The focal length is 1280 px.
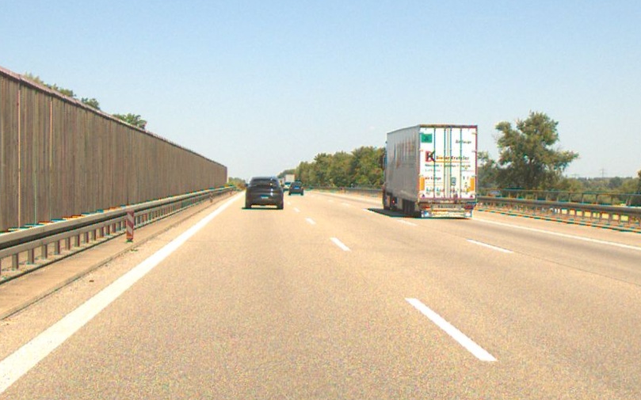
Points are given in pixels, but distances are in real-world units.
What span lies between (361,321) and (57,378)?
4.87m

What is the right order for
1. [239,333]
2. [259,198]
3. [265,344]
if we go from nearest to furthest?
[265,344] < [239,333] < [259,198]

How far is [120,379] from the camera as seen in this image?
32.8 feet

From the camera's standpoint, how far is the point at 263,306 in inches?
614

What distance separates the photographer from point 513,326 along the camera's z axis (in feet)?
45.3

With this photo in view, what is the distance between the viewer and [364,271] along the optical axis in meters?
22.0

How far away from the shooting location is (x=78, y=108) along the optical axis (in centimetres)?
3378

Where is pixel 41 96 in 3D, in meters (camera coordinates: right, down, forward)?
(-6.17, -2.19, 28.28)

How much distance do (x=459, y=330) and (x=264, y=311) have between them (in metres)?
2.76

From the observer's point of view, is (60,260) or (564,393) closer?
(564,393)

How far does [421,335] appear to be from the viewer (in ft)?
42.3

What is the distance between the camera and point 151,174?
56.9m

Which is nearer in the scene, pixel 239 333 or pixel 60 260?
pixel 239 333

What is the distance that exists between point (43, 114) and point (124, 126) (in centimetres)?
1681

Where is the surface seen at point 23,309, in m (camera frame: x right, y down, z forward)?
(-3.41, 1.20, 14.73)

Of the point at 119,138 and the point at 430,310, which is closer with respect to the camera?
the point at 430,310

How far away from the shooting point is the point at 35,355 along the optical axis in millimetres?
11085

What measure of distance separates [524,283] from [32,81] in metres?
12.3

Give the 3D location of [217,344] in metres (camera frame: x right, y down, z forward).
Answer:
(-0.96, 1.29, 12.00)

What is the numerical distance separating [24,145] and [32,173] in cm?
112

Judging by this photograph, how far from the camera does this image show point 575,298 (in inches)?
678

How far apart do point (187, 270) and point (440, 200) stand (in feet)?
113

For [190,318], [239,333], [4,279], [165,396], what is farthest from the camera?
[4,279]
